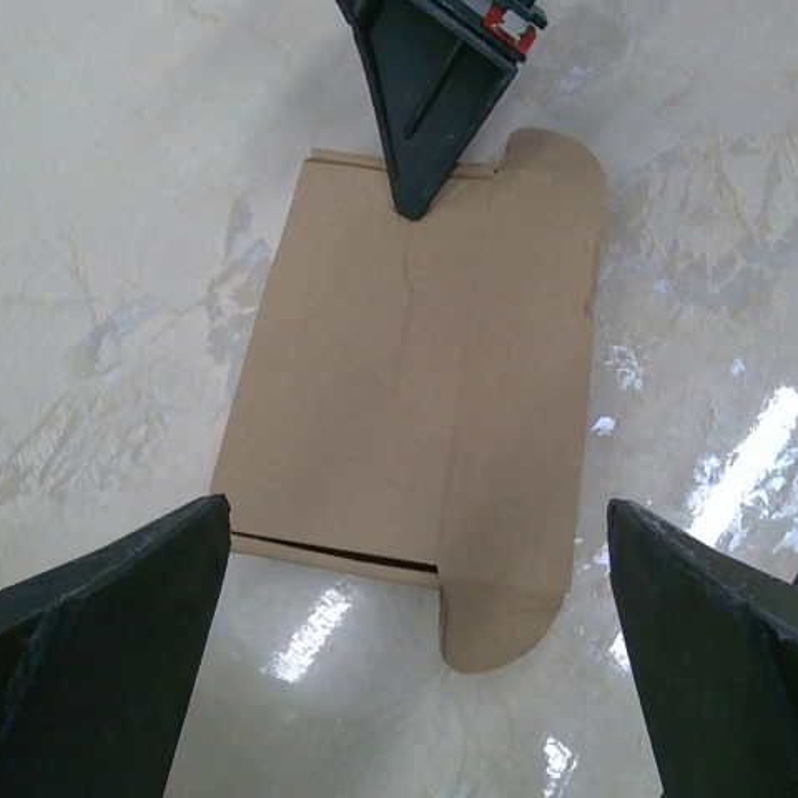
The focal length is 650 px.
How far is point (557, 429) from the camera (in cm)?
26.4
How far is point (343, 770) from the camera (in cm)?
28.5
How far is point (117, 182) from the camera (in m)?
0.362
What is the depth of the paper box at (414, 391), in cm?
27.9
